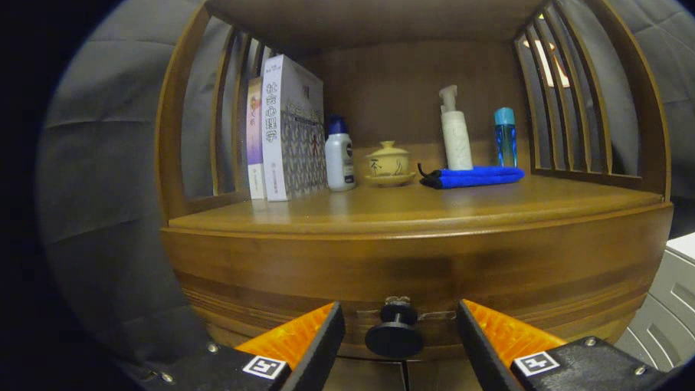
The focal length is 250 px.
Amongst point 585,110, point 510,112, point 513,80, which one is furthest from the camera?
point 513,80

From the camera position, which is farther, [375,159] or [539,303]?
[375,159]

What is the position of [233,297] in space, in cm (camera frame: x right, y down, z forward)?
(-12.3, 11.5, 21.9)

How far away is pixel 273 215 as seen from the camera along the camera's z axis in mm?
246

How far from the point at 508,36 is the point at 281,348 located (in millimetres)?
666

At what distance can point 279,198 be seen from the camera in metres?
0.343

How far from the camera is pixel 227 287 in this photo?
219 millimetres

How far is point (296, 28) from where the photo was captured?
0.380 meters

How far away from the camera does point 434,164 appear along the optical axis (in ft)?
1.572

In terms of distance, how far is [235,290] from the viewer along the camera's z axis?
0.708 feet

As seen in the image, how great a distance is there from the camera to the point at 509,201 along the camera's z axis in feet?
0.623

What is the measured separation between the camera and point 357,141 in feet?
1.697

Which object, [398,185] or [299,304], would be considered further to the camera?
[398,185]

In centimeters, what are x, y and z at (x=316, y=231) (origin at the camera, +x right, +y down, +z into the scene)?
(-2.4, 3.0, 18.3)

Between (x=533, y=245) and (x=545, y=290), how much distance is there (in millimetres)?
50

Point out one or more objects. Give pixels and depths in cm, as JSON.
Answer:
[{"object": "black knob", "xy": [395, 333], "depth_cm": 12.6}]

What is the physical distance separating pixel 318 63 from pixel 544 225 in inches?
22.93

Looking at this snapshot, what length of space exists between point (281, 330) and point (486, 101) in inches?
21.59
